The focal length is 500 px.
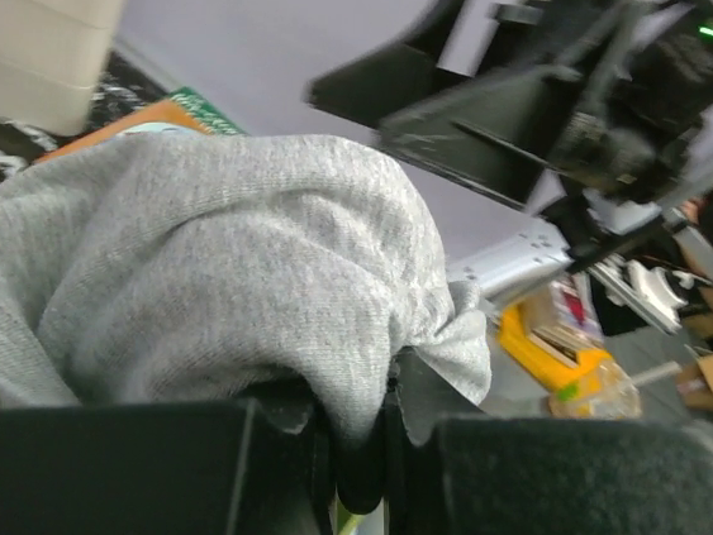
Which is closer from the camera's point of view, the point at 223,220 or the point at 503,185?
the point at 223,220

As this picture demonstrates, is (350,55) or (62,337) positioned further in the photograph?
(350,55)

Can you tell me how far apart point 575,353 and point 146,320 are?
3.107 feet

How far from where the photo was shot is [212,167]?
3.46 inches

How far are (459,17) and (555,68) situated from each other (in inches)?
4.26

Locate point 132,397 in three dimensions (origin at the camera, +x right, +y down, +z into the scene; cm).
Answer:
(-3.8, 2.2, 8.5)

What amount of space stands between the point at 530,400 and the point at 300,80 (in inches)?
25.27

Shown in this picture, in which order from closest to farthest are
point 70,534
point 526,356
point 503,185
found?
point 70,534 → point 503,185 → point 526,356

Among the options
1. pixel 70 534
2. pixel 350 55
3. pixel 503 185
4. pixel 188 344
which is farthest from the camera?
pixel 350 55

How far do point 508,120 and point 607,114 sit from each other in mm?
105

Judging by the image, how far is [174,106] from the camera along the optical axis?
24.57 inches

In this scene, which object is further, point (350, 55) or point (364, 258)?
point (350, 55)

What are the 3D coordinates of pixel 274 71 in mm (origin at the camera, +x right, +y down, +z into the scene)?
(-126, -301, 754)

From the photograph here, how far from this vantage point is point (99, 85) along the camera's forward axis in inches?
25.41

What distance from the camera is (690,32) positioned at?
9.94 inches

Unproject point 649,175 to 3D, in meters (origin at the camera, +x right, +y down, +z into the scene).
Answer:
(0.200, -0.063, 0.328)

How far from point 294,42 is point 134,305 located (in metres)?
0.722

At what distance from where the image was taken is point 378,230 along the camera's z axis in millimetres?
93

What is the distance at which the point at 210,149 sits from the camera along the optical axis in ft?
0.297

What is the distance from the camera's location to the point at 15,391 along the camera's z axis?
0.271 feet

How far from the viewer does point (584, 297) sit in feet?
3.211

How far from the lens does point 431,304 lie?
106 mm
